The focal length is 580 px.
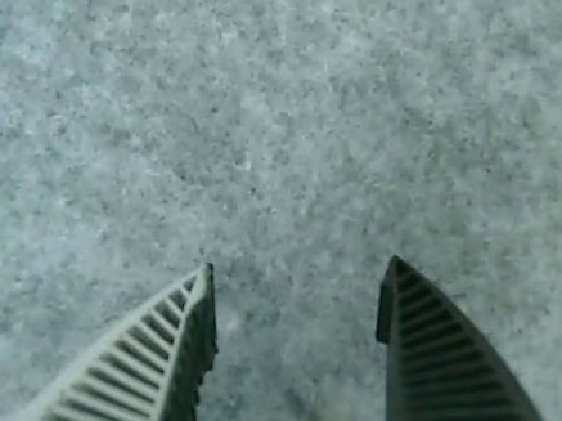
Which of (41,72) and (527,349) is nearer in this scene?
(41,72)

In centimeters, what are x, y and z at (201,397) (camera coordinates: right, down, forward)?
(-1.8, 4.2, 13.0)

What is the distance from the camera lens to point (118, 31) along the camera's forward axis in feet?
0.410

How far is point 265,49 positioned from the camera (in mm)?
131

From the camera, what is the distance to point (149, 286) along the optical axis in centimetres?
12.7

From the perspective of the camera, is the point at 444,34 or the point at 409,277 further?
the point at 444,34

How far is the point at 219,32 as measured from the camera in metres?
0.129

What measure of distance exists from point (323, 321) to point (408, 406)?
47 millimetres

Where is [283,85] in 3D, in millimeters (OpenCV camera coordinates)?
(1, -28, 132)

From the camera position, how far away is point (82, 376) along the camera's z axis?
9.1 cm

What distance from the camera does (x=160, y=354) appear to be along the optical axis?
9.8 centimetres

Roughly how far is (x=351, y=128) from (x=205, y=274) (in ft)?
0.161

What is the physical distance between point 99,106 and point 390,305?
0.074 metres

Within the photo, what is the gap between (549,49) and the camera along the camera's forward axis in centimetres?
14.6

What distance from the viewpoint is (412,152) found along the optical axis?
0.139 meters

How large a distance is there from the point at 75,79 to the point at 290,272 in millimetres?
63

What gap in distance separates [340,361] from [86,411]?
66mm

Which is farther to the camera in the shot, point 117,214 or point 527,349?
point 527,349

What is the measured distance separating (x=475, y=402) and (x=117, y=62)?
96 millimetres

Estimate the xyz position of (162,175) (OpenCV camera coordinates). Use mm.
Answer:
(-26, -8, 127)

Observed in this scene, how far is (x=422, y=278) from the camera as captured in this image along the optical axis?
11.8 cm
